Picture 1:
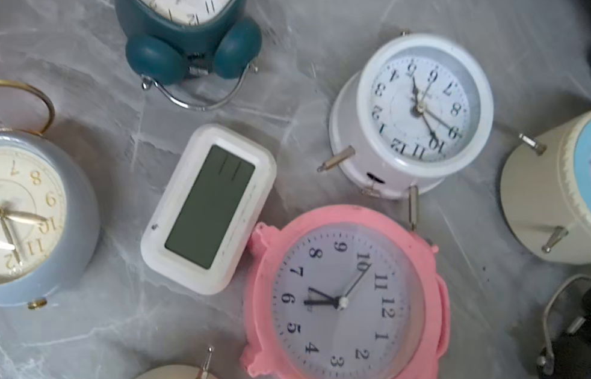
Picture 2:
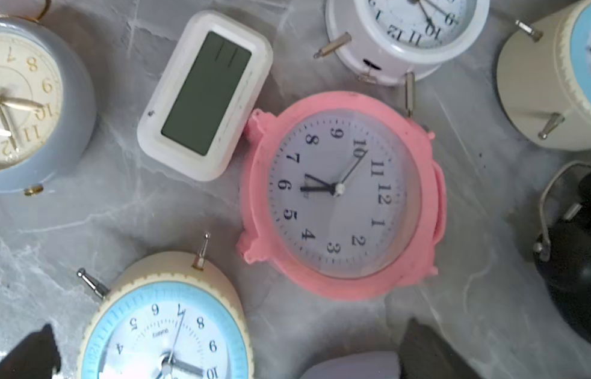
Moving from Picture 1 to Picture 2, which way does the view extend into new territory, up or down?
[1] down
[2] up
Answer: 1
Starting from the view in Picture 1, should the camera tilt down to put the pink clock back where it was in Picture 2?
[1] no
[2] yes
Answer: 2
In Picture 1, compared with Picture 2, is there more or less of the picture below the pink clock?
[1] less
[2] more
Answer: 1
